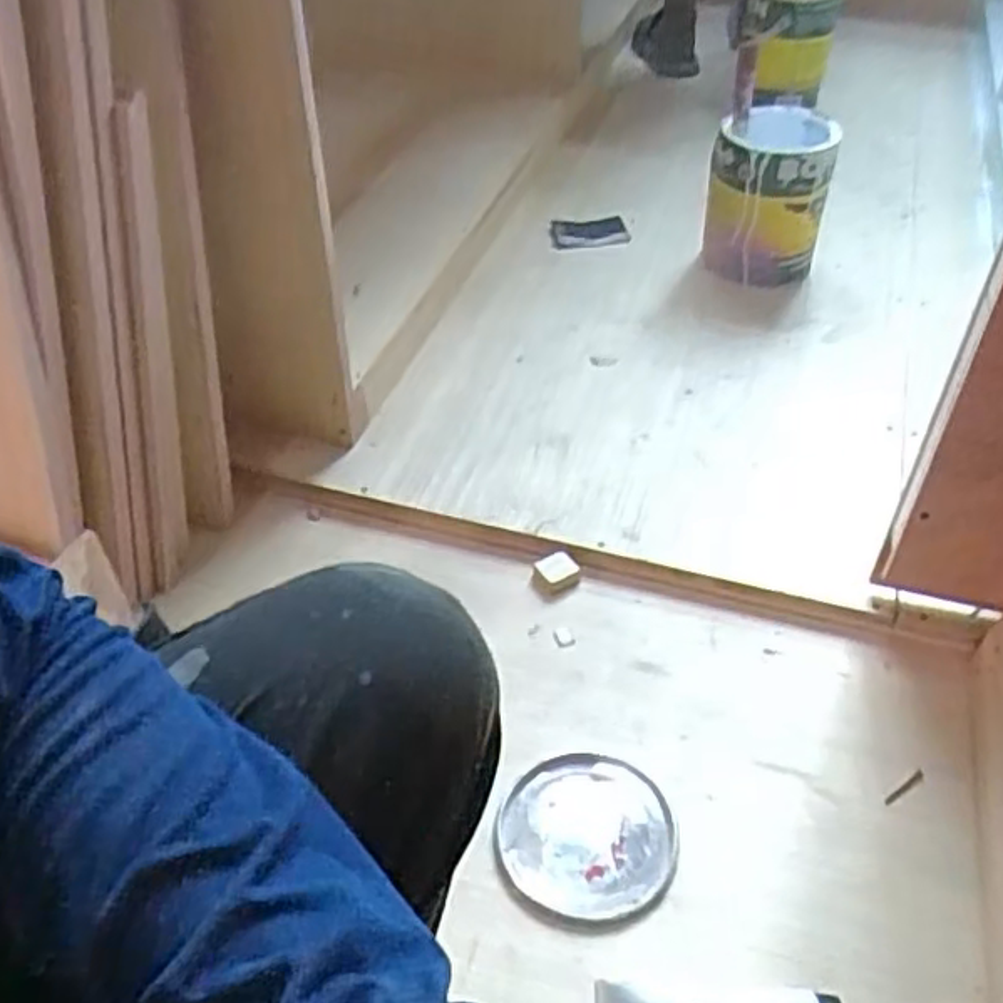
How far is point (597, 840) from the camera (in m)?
0.808
